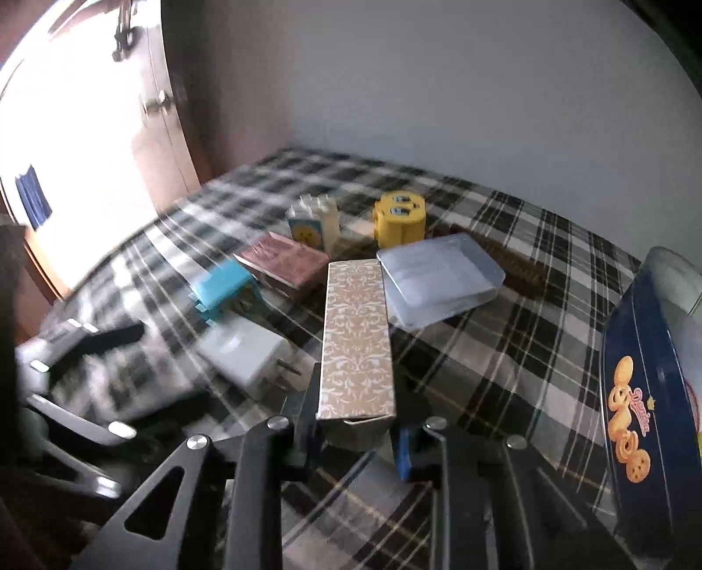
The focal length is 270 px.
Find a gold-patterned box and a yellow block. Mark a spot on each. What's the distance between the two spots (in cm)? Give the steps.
Gold-patterned box: at (356, 388), depth ≈ 8.4 cm
Yellow block: at (398, 212), depth ≈ 20.0 cm
Gap across the image ≈ 10.3 cm
Depth gap = 20.0 − 8.4 = 11.6 cm
Distance = √(gap across the image² + depth gap²) = √(10.3² + 11.6²) = 15.5 cm
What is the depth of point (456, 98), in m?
0.252
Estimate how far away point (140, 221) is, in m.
1.015
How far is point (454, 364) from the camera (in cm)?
14.6
